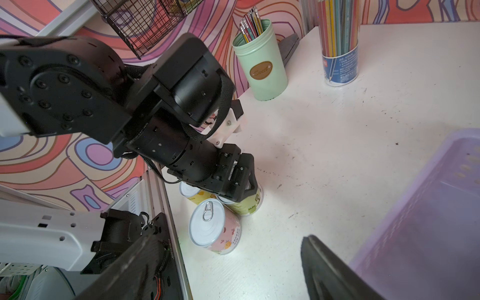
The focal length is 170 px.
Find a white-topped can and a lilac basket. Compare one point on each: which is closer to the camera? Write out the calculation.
White-topped can: at (214, 225), depth ≈ 27.6 cm
Lilac basket: at (417, 259), depth ≈ 19.4 cm
Compare the depths: 19.4 < 27.6
Answer: lilac basket
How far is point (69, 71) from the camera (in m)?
0.117
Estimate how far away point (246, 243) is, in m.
0.296
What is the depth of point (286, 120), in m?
0.414
